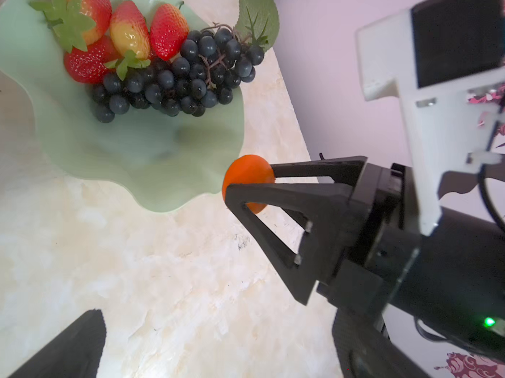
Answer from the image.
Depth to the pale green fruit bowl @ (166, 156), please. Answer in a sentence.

The camera sees the pale green fruit bowl at a depth of 27.9 centimeters.

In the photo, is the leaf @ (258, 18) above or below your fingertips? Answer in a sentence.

In the photo, the leaf @ (258, 18) is above the fingertips.

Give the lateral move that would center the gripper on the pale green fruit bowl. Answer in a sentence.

Centering the tool tip on the pale green fruit bowl calls for a sideways translation of 5.5 centimeters to the left.

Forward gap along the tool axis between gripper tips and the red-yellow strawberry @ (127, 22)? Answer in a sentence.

Measured along the approach axis, the fingertips are short of the red-yellow strawberry @ (127, 22) by 19.1 centimeters.

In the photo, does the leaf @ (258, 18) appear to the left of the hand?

no

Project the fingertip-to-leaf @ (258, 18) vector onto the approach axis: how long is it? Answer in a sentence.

Measured along the approach axis, the fingertips are short of the leaf @ (258, 18) by 25.8 centimeters.

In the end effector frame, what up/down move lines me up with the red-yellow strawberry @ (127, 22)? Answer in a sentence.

In the gripper frame, the red-yellow strawberry @ (127, 22)'s up/down displacement from the approach line is 11.2 centimeters up.

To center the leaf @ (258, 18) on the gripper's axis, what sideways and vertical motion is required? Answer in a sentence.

The in-plane displacement from the gripper axis to the leaf @ (258, 18) amounts to 4.9 centimeters to the right and 12.3 centimeters up.

